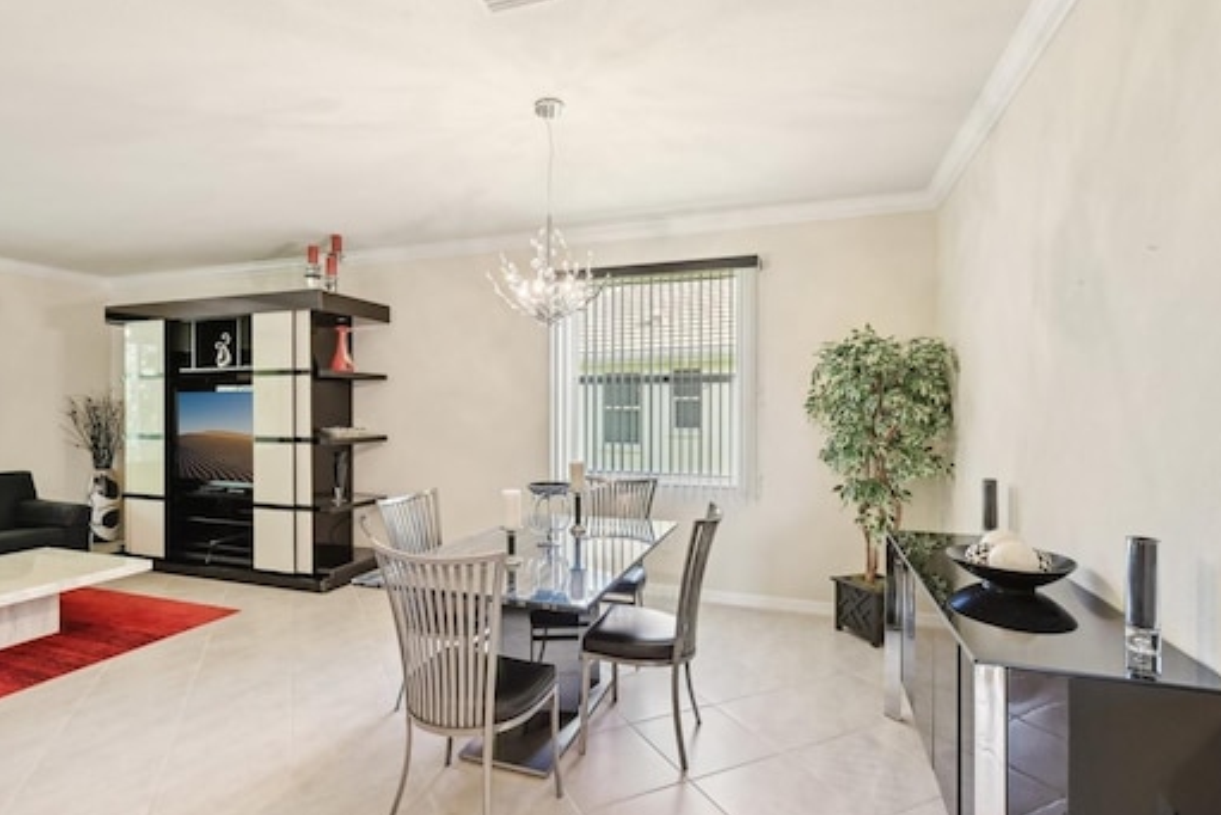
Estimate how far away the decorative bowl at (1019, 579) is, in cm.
195.7
